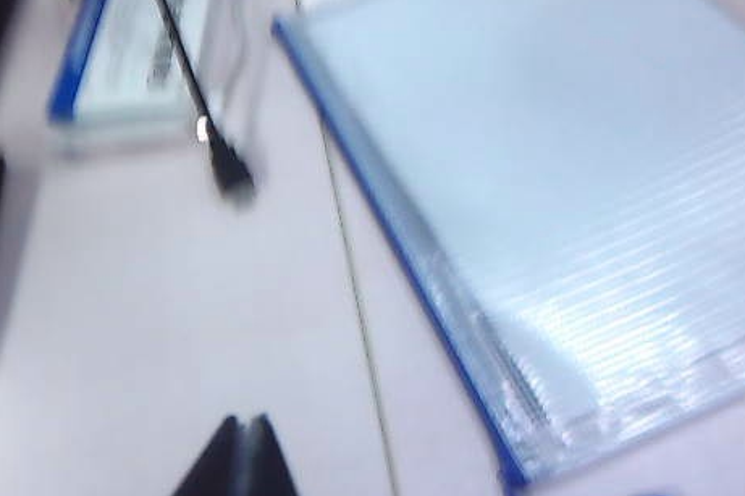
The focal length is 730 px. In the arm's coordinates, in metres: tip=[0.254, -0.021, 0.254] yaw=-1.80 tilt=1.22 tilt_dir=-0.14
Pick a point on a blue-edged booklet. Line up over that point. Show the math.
Blue-edged booklet: at (134, 42)
Going straight down, the gripper lands: below the image
Offset right in the image: about -0.165 m
Offset up in the image: about 0.331 m
Image right, in the arm's axes = (cos(yaw), sin(yaw)) = (cos(-1.80), sin(-1.80)) = (-0.227, -0.974)
Image up, in the arm's axes = (-sin(yaw), cos(yaw)) = (0.974, -0.227)
Move = offset right * image right + offset up * image up = -0.165 * (-0.227, -0.974) + 0.331 * (0.974, -0.227) = (0.360, 0.086) m
Target = tip + move = (0.254, -0.021) + (0.360, 0.086) = (0.614, 0.065) m
Distance to move = sqrt(0.360^2 + 0.086^2) = 0.370 m
Lined up already (within 0.02 m)? 0.370 >= 0.02, so no
